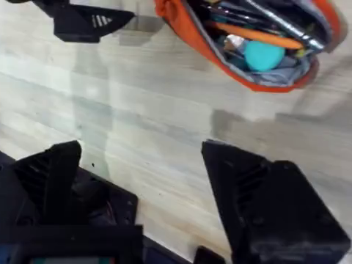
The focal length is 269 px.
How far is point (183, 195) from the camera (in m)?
0.443
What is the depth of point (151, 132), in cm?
46.1
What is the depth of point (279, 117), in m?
0.343
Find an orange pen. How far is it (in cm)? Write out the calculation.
Location: (253, 34)
Endpoints: (214, 25), (302, 46)
Size in the image = sqrt((302 - 214)**2 + (46 - 25)**2) = 90 px
True size ~ 10.0 cm
Distance from the camera = focal length * true size / size in the image = 269 * 10.0 / 90 = 29.9 cm
